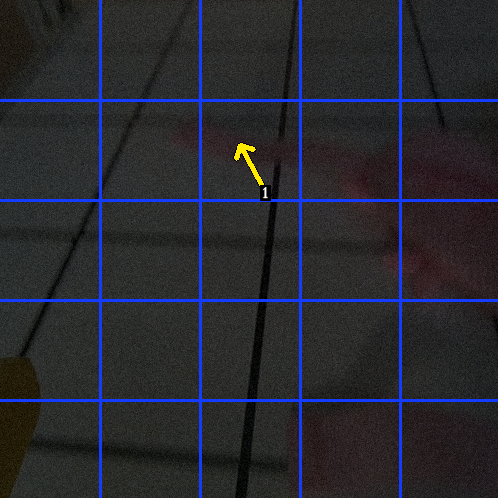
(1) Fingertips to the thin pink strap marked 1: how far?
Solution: around 20.6 cm
